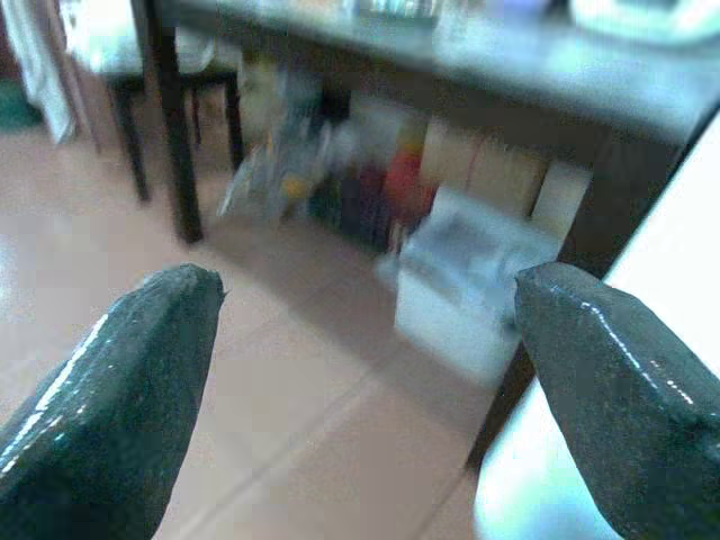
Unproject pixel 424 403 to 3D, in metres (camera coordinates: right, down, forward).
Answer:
(0.140, 0.304, 0.968)

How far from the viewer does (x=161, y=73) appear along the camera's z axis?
105.2cm

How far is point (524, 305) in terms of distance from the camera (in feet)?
0.327

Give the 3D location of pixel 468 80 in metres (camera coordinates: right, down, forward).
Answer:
(0.131, -0.217, 0.544)

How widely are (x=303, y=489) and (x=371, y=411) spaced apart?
207 millimetres

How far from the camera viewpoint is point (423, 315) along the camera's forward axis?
1019 millimetres

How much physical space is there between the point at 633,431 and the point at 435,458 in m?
0.892

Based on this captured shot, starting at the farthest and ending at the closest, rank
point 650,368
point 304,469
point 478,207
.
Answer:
point 478,207 > point 304,469 > point 650,368

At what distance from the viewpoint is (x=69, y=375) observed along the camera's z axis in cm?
6.0

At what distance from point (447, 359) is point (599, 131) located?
0.665 meters

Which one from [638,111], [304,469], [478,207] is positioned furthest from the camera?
[478,207]

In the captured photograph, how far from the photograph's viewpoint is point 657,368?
0.061 meters

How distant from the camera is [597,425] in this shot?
0.236 feet

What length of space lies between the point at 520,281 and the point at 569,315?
0.087 feet

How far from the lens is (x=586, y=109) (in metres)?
0.465

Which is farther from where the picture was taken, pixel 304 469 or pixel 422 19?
pixel 304 469

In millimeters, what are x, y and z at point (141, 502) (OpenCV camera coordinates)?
(-32, 35, 65)

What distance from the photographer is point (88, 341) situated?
2.61 inches

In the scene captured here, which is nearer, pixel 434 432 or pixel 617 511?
pixel 617 511

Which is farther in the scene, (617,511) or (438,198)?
(438,198)

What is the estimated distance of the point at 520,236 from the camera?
1002 mm

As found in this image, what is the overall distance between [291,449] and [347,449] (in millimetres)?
106

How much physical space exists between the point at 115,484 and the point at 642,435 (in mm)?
72
